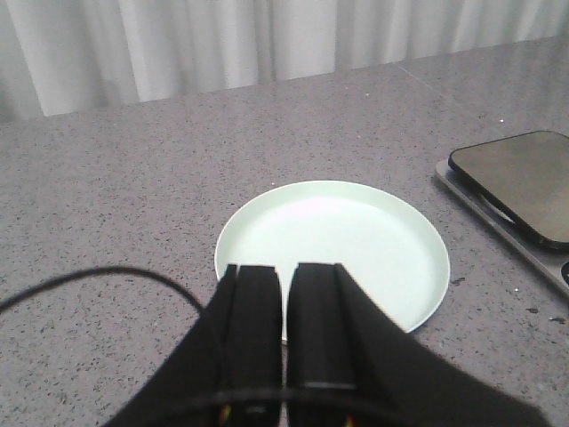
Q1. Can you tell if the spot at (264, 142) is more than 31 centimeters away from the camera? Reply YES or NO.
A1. YES

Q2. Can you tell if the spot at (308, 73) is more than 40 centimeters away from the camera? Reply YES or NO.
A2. YES

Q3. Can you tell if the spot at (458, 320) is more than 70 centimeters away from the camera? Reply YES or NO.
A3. NO

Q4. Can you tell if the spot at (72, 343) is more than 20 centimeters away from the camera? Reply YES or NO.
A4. YES

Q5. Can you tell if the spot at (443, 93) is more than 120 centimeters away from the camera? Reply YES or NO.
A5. NO

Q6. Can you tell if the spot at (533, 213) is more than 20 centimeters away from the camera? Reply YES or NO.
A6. YES

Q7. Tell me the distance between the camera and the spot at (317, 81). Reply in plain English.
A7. The camera is separated from the spot at (317, 81) by 66.8 centimeters.

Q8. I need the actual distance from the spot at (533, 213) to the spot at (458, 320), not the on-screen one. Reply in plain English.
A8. Measured in 3D, the distance from the spot at (533, 213) to the spot at (458, 320) is 11.0 centimeters.

